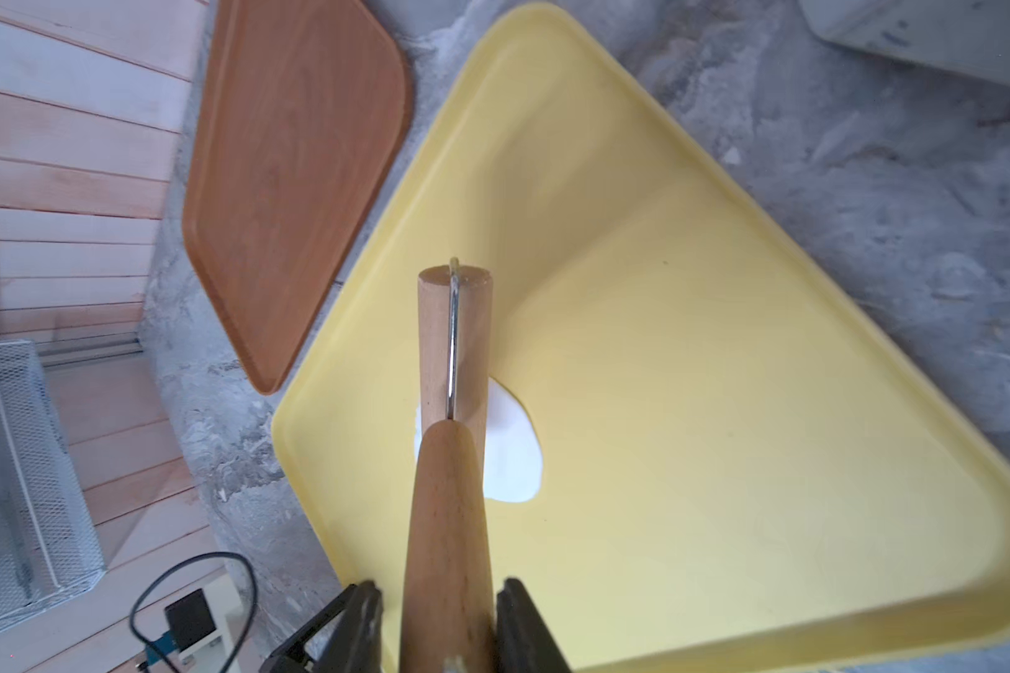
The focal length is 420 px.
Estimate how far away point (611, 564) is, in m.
0.214
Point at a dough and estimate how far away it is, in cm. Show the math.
Location: (510, 458)
Edge pixels: (511, 501), (517, 400)
Size in pixels = sqrt((517 - 511)**2 + (501 - 400)**2) = 101 px
Real size ~ 5.8 cm
Depth = focal length * real size / size in pixels = 420 * 5.8 / 101 = 24.1 cm
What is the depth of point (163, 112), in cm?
45.7
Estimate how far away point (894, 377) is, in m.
0.135
